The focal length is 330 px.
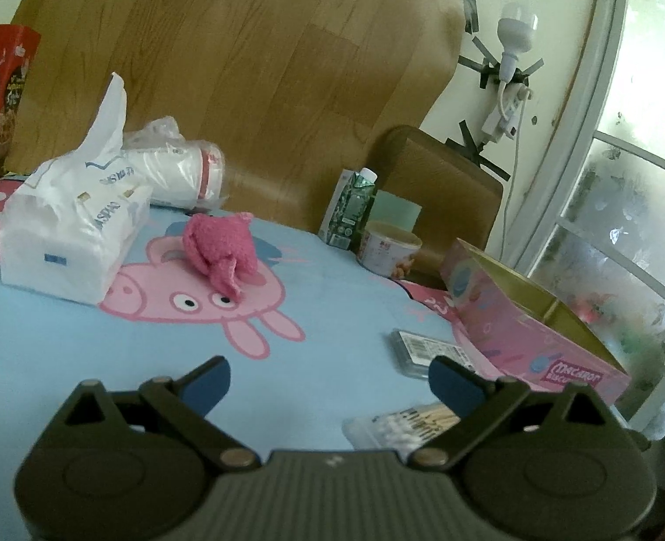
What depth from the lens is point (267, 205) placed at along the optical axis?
0.502 metres

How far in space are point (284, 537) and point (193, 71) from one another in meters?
0.497

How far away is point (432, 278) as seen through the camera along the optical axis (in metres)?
0.515

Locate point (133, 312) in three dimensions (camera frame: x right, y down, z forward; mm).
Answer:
(-124, 25, 176)

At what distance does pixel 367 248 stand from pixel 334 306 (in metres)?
0.166

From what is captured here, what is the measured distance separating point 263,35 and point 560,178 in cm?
76.4

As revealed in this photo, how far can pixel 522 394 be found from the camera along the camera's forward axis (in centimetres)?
8.0

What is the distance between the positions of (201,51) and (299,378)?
17.24 inches

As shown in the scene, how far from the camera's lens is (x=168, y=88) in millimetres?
367

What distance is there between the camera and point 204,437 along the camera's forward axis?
61mm

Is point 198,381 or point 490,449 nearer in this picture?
point 490,449

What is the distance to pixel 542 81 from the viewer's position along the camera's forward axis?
58.0 centimetres

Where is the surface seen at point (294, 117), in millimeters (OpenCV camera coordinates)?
(-57, -231, 454)

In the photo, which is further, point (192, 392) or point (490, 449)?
point (192, 392)

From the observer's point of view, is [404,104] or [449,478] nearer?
[449,478]

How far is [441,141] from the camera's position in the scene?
1.875 ft

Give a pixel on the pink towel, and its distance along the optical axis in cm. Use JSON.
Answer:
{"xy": [222, 252], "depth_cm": 23.5}

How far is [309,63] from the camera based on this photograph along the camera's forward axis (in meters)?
0.415
